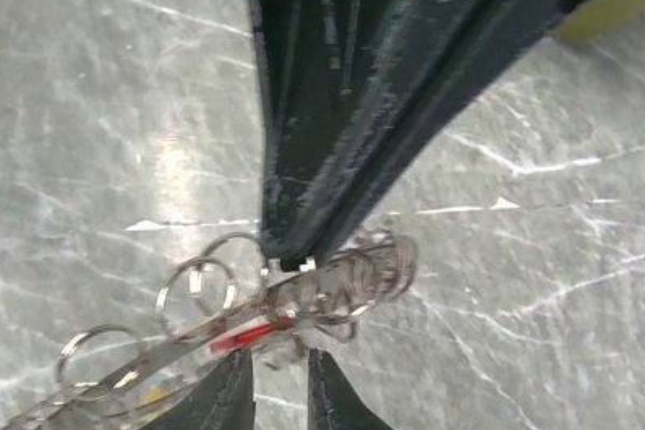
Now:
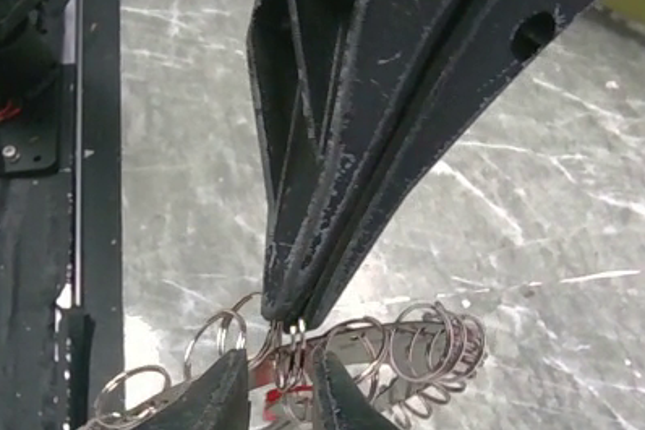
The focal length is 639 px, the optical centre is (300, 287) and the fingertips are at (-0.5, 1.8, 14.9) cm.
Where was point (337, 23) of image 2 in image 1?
out of view
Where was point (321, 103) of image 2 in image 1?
[344, 31]
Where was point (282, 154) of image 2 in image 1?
[279, 79]
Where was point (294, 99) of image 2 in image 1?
[291, 19]
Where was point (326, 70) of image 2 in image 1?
out of view
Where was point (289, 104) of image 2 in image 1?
[284, 24]
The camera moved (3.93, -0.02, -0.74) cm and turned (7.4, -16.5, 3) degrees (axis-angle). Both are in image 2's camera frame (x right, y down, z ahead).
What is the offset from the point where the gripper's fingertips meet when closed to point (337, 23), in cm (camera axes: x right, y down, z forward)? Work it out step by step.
In image 1: out of view, so can't triangulate
Depth by eye: about 14.6 cm
Right of the camera = (x - centre x) * depth / focal length = (337 - 300) * 14.6 / 639 = 0.8 cm
Down from the camera = (y - centre y) * depth / focal length = (23 - 287) * 14.6 / 639 = -6.0 cm
Offset = (right, down, depth) - fingertips = (0.8, -6.0, 14.6) - (-0.5, 1.8, 14.9) = (1.3, -7.8, -0.3) cm
Between the fingers? no
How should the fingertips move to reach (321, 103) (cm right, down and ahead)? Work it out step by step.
In image 1: (344, 31)
Lens distortion: small
Corrected for the turn = (344, 31) rotated by (-7.4, 16.5, -3) degrees = (520, 104)
Parallax in x = 520 - 321 = 199 px
Pixels from centre = 520 - 300 = 220 px
Depth = (focal length * move right - pixels from centre * move ahead) / parallax = (639 * 3.93 - 220 * (-0.74)) / 199 = (2511.27 - (-162.8)) / 199 = 2674.07 / 199 = 13.4 cm
Right of the camera = (x - centre x) * depth / focal length = (321 - 300) * 13.4 / 639 = 0.4 cm
Down from the camera = (y - centre y) * depth / focal length = (103 - 287) * 13.4 / 639 = -3.9 cm
Offset = (right, down, depth) - fingertips = (0.4, -3.9, 13.4) - (-0.5, 1.8, 14.9) = (0.9, -5.7, -1.5) cm
Between the fingers? no
